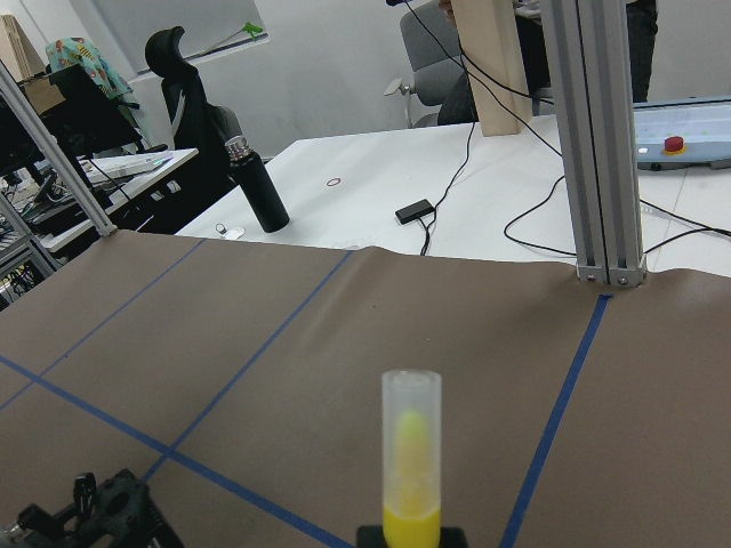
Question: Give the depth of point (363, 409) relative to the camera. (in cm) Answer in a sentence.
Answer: The distance from the camera to point (363, 409) is 57.2 cm.

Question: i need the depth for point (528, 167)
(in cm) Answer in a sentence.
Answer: The z-distance from the camera to point (528, 167) is 109.4 cm.

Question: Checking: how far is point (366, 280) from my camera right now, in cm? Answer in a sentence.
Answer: The estimated depth of point (366, 280) from the camera is 76.8 cm.

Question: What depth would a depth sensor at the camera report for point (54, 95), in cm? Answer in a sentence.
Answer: The distance between the lens and point (54, 95) is 185.2 cm.

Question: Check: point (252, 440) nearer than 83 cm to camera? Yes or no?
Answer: Yes

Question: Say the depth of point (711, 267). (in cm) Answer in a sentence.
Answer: In camera coordinates, point (711, 267) has a depth of 70.2 cm.

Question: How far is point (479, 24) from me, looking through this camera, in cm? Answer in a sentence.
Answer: From the look of it, point (479, 24) is 112.7 cm from the camera.

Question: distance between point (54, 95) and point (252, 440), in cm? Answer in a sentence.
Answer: The segment joining point (54, 95) and point (252, 440) has a length of 178.7 cm.

